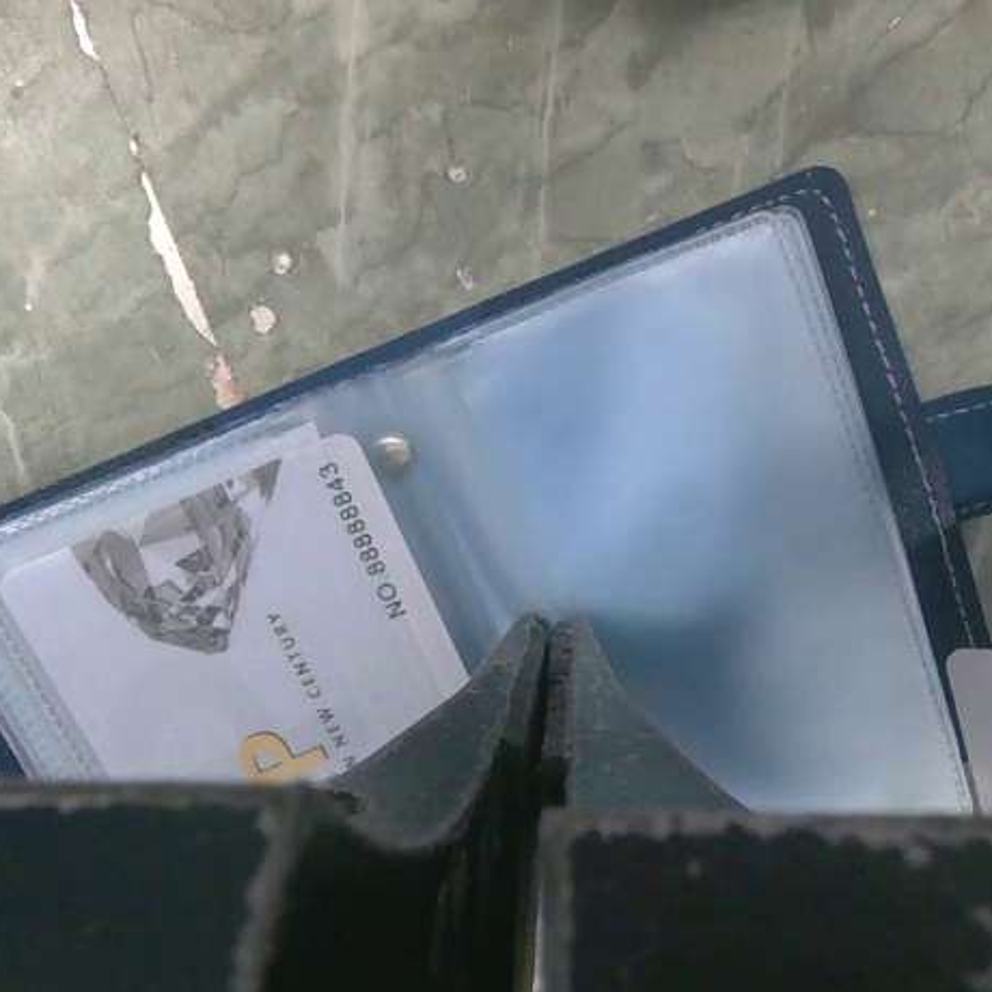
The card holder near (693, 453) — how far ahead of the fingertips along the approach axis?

Approximately 21 mm

